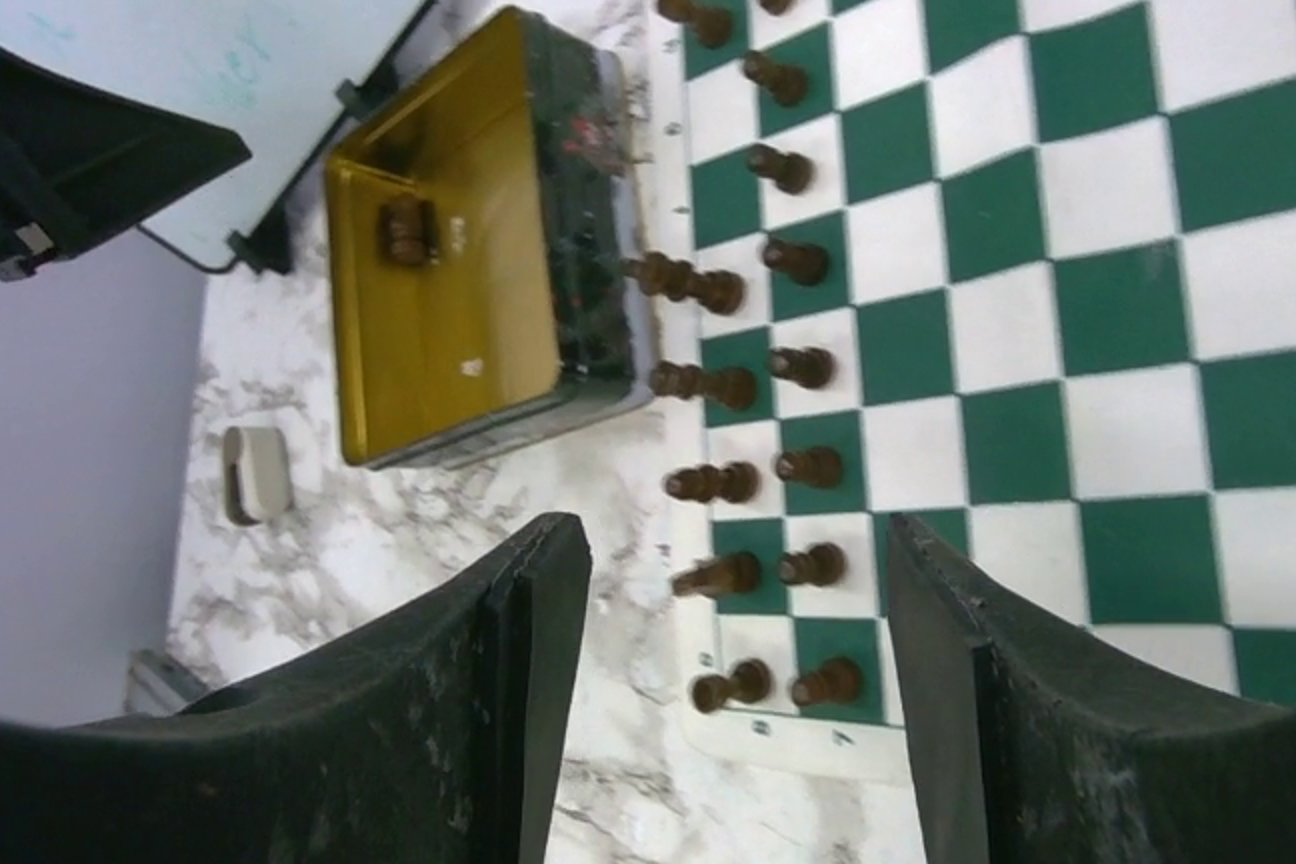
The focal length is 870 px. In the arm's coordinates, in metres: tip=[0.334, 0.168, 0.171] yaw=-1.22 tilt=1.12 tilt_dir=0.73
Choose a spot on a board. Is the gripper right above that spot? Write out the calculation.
Board: pixel (1109, 207)
Where the gripper would land: (1044, 528)
Offset right in the image ~ 0.026 m
Offset up in the image ~ 0.097 m
Image right, in the arm's axes = (cos(yaw), sin(yaw)) = (cos(-1.22), sin(-1.22)) = (0.344, -0.939)
Image up, in the arm's axes = (-sin(yaw), cos(yaw)) = (0.939, 0.344)
Move = offset right * image right + offset up * image up = 0.026 * (0.344, -0.939) + 0.097 * (0.939, 0.344) = (0.100, 0.009) m
New position = tip + move = (0.334, 0.168) + (0.100, 0.009) = (0.434, 0.177) m
Distance to move = sqrt(0.100**2 + 0.009**2) = 0.100 m
Lined up (within 0.02 m)? 0.100 >= 0.02, so no
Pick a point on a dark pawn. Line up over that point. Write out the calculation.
Dark pawn: pixel (797, 261)
Where the gripper would land: (1044, 528)
Offset right in the image ~ -0.078 m
Offset up in the image ~ 0.096 m
Image right, in the arm's axes = (cos(yaw), sin(yaw)) = (cos(-1.22), sin(-1.22)) = (0.344, -0.939)
Image up, in the arm's axes = (-sin(yaw), cos(yaw)) = (0.939, 0.344)
Move = offset right * image right + offset up * image up = -0.078 * (0.344, -0.939) + 0.096 * (0.939, 0.344) = (0.063, 0.106) m
New position = tip + move = (0.334, 0.168) + (0.063, 0.106) = (0.397, 0.274) m
Distance to move = sqrt(0.063**2 + 0.106**2) = 0.123 m
Lined up to begin with (within 0.02 m)? 0.123 >= 0.02, so no
